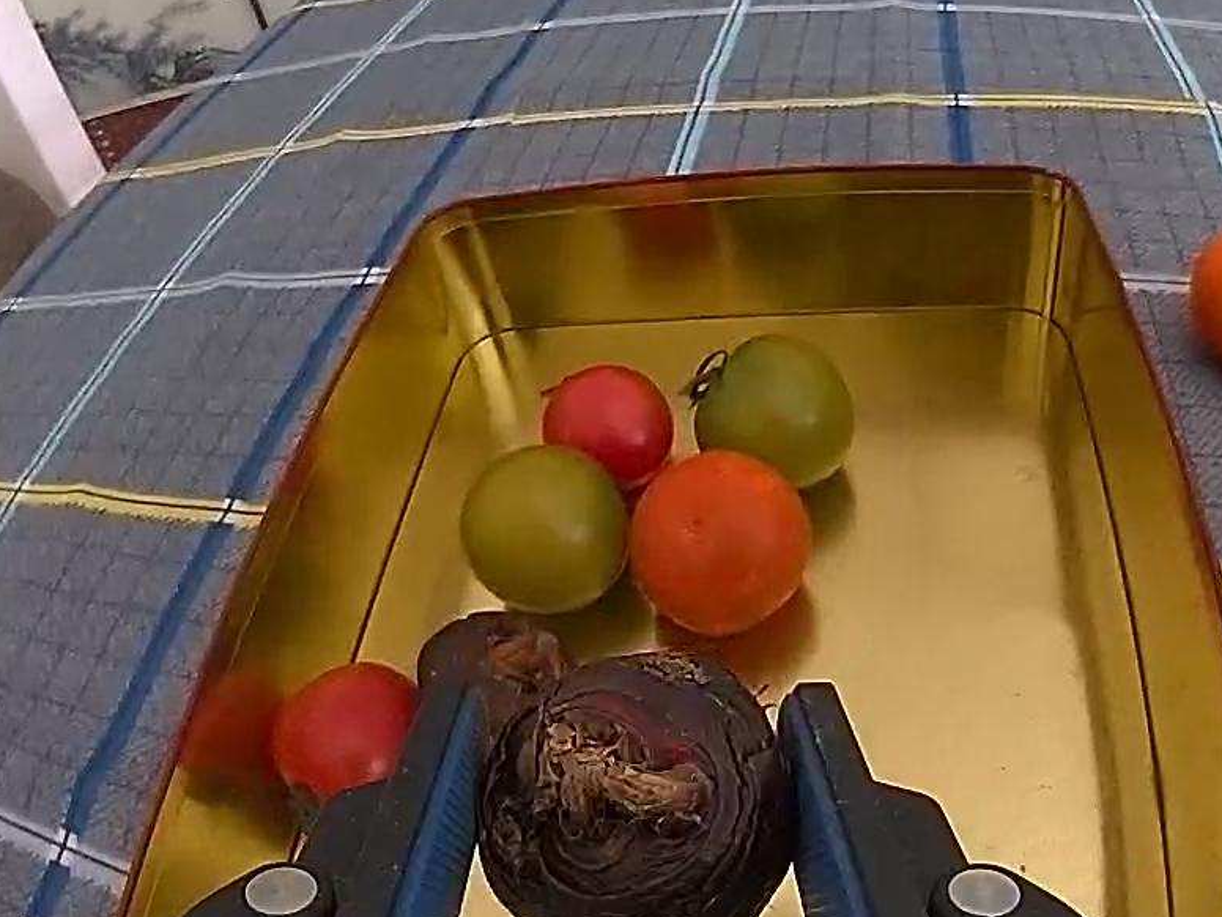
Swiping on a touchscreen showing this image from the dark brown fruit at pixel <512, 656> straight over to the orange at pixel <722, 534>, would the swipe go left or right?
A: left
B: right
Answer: B
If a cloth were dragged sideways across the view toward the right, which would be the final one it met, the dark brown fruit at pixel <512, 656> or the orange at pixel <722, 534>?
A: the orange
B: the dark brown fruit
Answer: A
